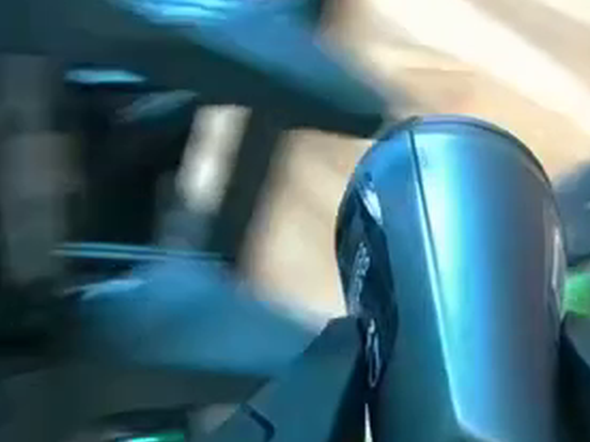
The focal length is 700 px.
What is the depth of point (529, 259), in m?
0.097
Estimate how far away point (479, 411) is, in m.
0.080
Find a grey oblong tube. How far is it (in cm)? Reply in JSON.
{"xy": [464, 400], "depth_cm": 8.1}
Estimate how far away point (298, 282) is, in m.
0.544
